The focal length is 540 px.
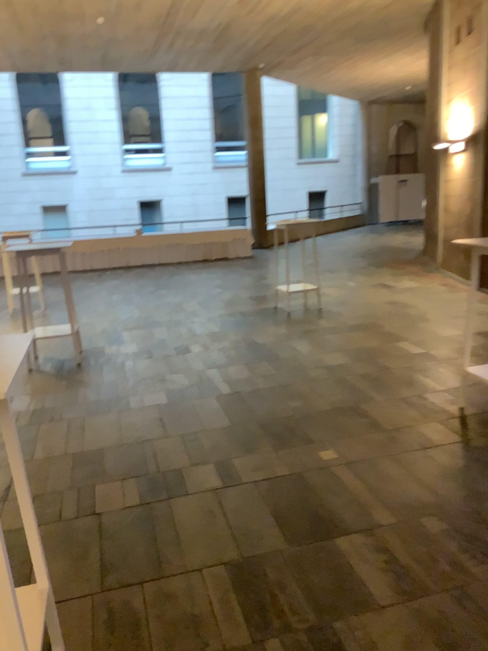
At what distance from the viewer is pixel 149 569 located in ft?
7.58

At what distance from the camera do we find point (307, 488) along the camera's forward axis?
2.88 meters

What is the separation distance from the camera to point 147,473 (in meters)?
3.12

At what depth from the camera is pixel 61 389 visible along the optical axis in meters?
4.48

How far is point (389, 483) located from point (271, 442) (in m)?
0.81

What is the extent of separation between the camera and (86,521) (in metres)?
2.65

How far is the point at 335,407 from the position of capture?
3898 millimetres

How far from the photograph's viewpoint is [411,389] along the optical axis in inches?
162

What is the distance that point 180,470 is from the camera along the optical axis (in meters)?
3.13

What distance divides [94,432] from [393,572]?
87.0 inches

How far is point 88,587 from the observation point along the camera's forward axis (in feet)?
7.27

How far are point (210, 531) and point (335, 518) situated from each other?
0.60 meters

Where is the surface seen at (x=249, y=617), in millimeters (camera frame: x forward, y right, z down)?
(2027, 23, 1127)

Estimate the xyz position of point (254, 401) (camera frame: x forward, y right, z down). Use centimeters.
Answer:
(406, 8, 63)

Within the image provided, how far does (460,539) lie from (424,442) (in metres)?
0.93

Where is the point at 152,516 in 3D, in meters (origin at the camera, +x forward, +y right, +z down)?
(2.69, -0.45, 0.99)

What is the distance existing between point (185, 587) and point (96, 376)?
2817mm
